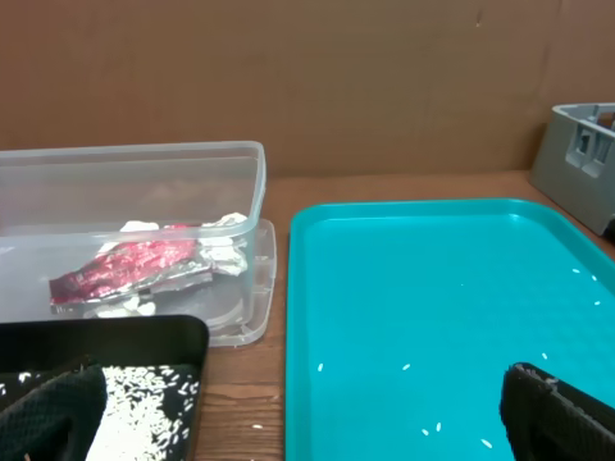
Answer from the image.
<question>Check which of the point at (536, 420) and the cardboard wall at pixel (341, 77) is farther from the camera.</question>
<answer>the cardboard wall at pixel (341, 77)</answer>
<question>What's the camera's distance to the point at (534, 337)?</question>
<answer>32.5 cm</answer>
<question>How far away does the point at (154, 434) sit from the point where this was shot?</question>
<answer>26.0 cm</answer>
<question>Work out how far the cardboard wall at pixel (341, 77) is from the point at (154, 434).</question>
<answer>46.2 cm</answer>
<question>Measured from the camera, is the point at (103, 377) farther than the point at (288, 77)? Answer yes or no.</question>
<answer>no</answer>
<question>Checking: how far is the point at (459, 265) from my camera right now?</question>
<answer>40.9 cm</answer>
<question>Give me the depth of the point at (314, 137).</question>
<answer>59.2 cm</answer>
